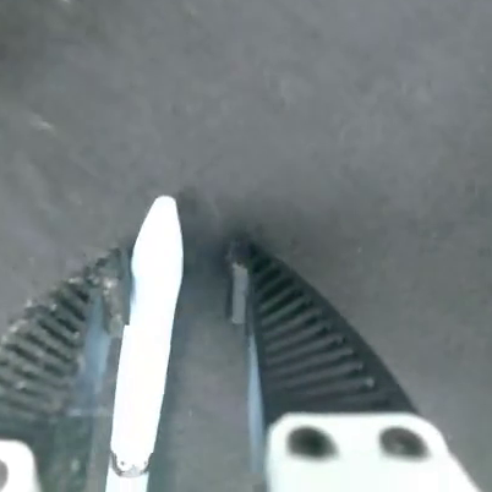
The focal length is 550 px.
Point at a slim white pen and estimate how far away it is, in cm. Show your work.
Pixel: (157, 253)
Edges: (121, 341), (170, 347)
Span in pixels = √((170 − 121)² + (347 − 341)²) = 49 px
True span ≈ 1.2 cm
Distance from the camera = focal length × true span ÷ span in pixels = 550 × 1.2 ÷ 49 = 13.5 cm
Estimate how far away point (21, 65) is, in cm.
10.8
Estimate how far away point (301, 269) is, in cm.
12.7
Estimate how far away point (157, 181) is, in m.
0.119
